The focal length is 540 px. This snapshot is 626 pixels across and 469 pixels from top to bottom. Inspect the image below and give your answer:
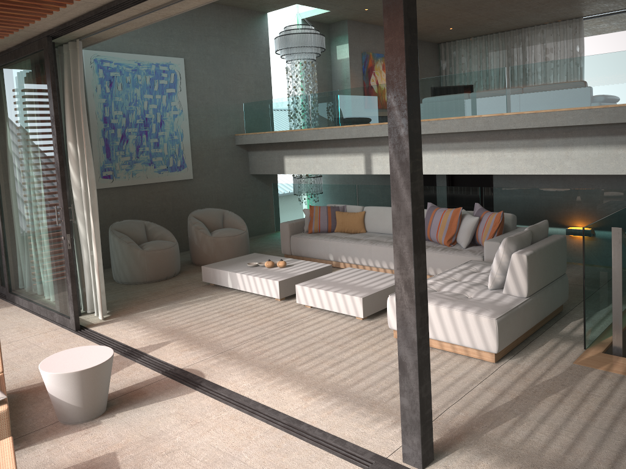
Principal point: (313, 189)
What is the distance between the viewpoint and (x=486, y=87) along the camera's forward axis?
6845 mm

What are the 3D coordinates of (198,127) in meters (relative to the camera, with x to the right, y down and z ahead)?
(-1.99, -1.08, 9.43)

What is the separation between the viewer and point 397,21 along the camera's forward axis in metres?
2.67

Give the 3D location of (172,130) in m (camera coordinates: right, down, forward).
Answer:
(-2.35, -0.98, 9.00)

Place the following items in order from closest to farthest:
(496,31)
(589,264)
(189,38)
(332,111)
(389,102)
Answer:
(389,102), (589,264), (332,111), (189,38), (496,31)

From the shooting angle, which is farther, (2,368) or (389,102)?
(2,368)

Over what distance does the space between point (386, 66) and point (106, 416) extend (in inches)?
116

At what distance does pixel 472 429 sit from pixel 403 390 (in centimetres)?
68

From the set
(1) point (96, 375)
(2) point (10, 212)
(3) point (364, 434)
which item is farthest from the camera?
(2) point (10, 212)

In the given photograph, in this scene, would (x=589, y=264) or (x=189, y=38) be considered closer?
(x=589, y=264)

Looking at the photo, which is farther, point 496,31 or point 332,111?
point 496,31

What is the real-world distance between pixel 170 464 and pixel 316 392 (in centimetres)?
113

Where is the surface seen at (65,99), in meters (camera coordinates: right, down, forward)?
(-2.62, -0.95, 5.72)

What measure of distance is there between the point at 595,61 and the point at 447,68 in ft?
30.8

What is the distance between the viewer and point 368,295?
206 inches

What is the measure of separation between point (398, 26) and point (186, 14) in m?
7.35

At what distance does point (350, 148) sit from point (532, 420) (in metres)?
5.71

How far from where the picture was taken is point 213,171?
31.7ft

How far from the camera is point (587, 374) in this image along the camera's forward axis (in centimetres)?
385

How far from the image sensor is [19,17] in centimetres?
384

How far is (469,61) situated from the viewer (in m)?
14.7

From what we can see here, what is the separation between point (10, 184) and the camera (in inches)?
248

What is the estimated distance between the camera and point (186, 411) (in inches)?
145
